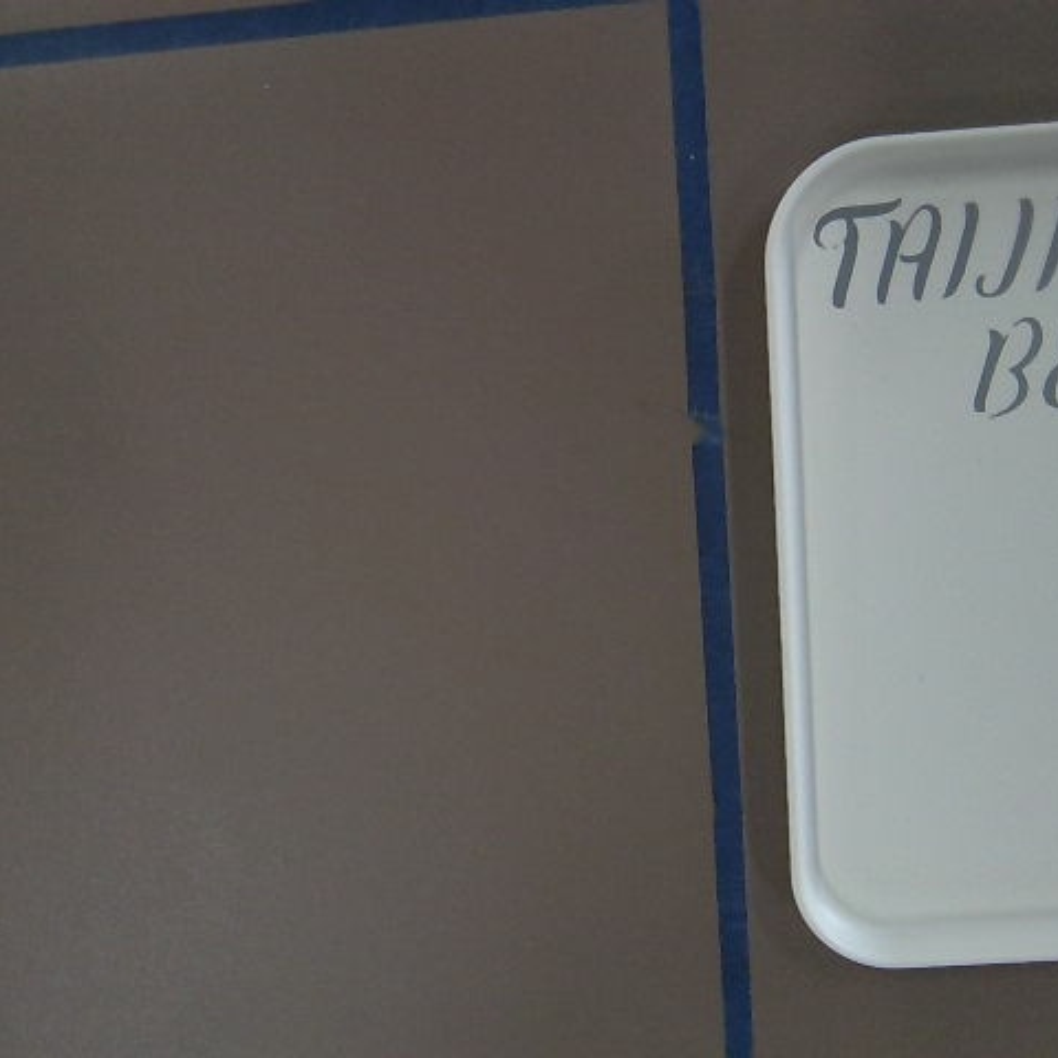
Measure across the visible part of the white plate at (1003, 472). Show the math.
Physical size ≈ 26.9 cm
Edge pixels: (997, 128), (997, 959)
Size in pixels = 959 - 128 = 831 px
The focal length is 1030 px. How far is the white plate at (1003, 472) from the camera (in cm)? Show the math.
Depth = focal length × physical size / size in pixels = 1030 × 26.9 / 831 = 33.3 cm
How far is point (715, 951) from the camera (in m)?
0.356
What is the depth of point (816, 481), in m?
0.329
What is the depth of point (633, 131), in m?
0.317
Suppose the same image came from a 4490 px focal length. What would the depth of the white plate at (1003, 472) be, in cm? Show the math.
Depth = focal length × physical size / size in pixels = 4490 × 26.9 / 831 = 145.3 cm
